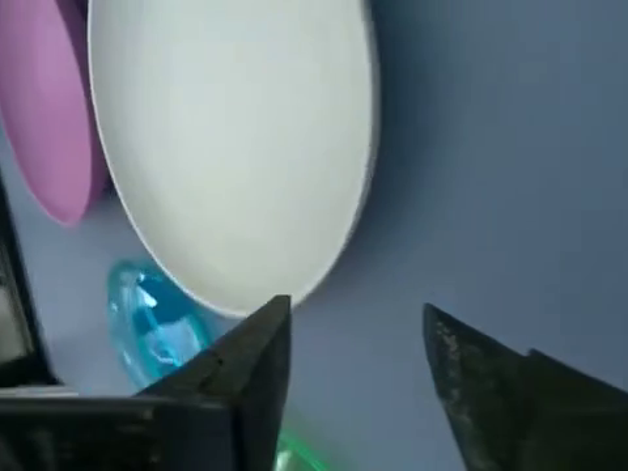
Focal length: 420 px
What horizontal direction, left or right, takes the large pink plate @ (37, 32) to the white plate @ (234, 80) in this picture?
right

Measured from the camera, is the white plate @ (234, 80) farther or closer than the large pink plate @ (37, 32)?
closer

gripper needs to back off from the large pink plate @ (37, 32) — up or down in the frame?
down

